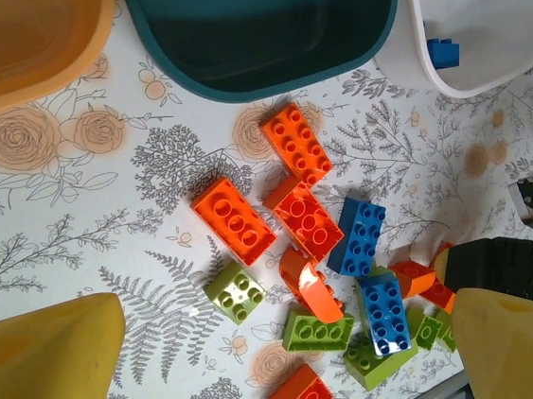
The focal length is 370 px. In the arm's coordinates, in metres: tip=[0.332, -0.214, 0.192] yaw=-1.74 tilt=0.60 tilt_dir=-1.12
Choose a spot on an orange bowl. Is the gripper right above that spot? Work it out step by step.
Orange bowl: pixel (31, 30)
Where the gripper would land: (158, 198)
Offset right in the image ≈ -0.064 m
Offset up in the image ≈ 0.101 m
Image right, in the arm's axes = (cos(yaw), sin(yaw)) = (cos(-1.74), sin(-1.74)) = (-0.168, -0.986)
Image up, in the arm's axes = (-sin(yaw), cos(yaw)) = (0.986, -0.168)
Move = offset right * image right + offset up * image up = -0.064 * (-0.168, -0.986) + 0.101 * (0.986, -0.168) = (0.110, 0.046) m
Target = tip + move = (0.332, -0.214) + (0.110, 0.046) = (0.442, -0.168) m
Length of the move = sqrt(0.110^2 + 0.046^2) = 0.119 m
Lined up (within 0.02 m)? 0.119 >= 0.02, so no
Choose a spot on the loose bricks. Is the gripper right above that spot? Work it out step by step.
Loose bricks: pixel (306, 219)
Where the gripper would land: (158, 198)
Offset right in the image ≈ 0.107 m
Offset up in the image ≈ -0.024 m
Image right, in the arm's axes = (cos(yaw), sin(yaw)) = (cos(-1.74), sin(-1.74)) = (-0.168, -0.986)
Image up, in the arm's axes = (-sin(yaw), cos(yaw)) = (0.986, -0.168)
Move = offset right * image right + offset up * image up = 0.107 * (-0.168, -0.986) + (-0.024) * (0.986, -0.168) = (-0.042, -0.101) m
Target = tip + move = (0.332, -0.214) + (-0.042, -0.101) = (0.290, -0.315) m
Length of the move = sqrt((-0.042)^2 + (-0.101)^2) = 0.109 m
Lined up (within 0.02 m)? 0.109 >= 0.02, so no
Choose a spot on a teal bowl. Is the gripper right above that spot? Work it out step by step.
Teal bowl: pixel (258, 2)
Where the gripper would land: (158, 198)
Offset right in the image ≈ 0.072 m
Offset up in the image ≈ 0.134 m
Image right, in the arm's axes = (cos(yaw), sin(yaw)) = (cos(-1.74), sin(-1.74)) = (-0.168, -0.986)
Image up, in the arm's axes = (-sin(yaw), cos(yaw)) = (0.986, -0.168)
Move = offset right * image right + offset up * image up = 0.072 * (-0.168, -0.986) + 0.134 * (0.986, -0.168) = (0.120, -0.094) m
Target = tip + move = (0.332, -0.214) + (0.120, -0.094) = (0.452, -0.308) m
Length of the move = sqrt(0.120^2 + (-0.094)^2) = 0.152 m
Lined up (within 0.02 m)? 0.152 >= 0.02, so no
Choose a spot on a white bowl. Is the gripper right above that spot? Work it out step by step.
White bowl: pixel (514, 49)
Where the gripper would land: (158, 198)
Offset right in the image ≈ 0.299 m
Offset up in the image ≈ 0.113 m
Image right, in the arm's axes = (cos(yaw), sin(yaw)) = (cos(-1.74), sin(-1.74)) = (-0.168, -0.986)
Image up, in the arm's axes = (-sin(yaw), cos(yaw)) = (0.986, -0.168)
Move = offset right * image right + offset up * image up = 0.299 * (-0.168, -0.986) + 0.113 * (0.986, -0.168) = (0.061, -0.314) m
Target = tip + move = (0.332, -0.214) + (0.061, -0.314) = (0.393, -0.528) m
Length of the move = sqrt(0.061^2 + (-0.314)^2) = 0.320 m
Lined up (within 0.02 m)? 0.320 >= 0.02, so no
